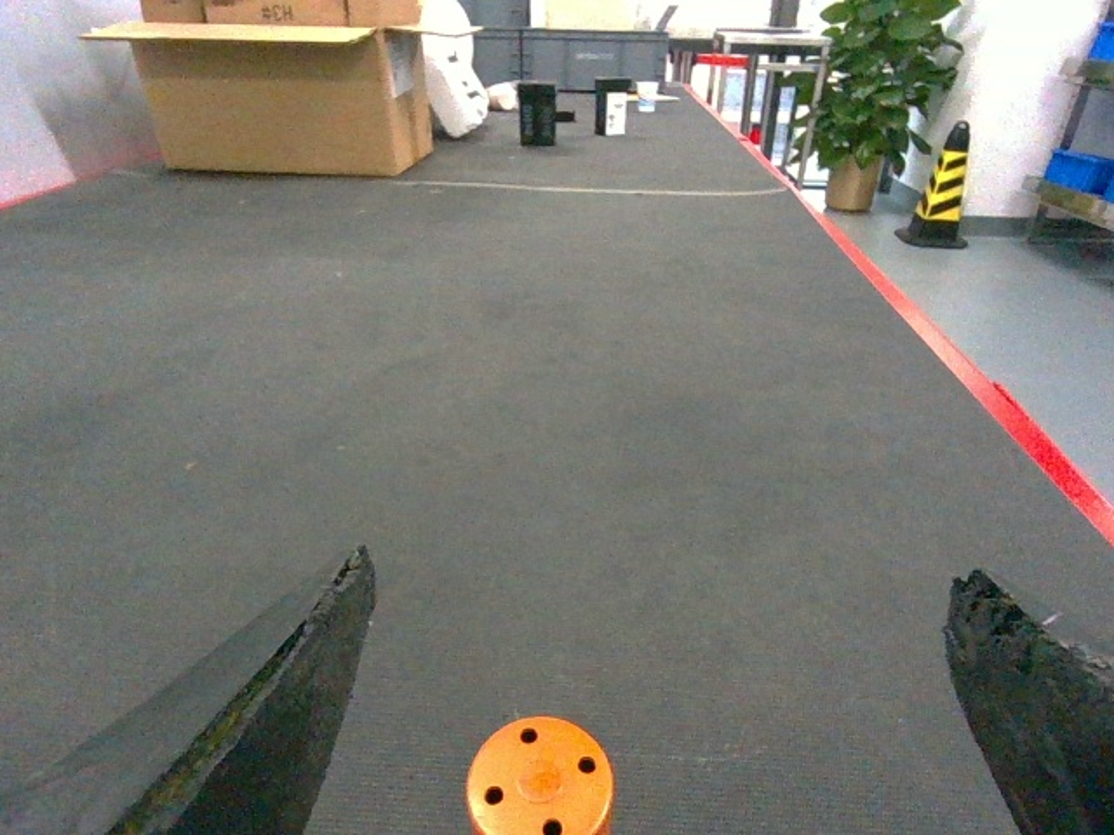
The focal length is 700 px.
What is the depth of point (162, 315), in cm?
74.7
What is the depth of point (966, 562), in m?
0.42
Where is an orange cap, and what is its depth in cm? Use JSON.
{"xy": [538, 776], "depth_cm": 22.4}
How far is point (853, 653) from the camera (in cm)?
36.2
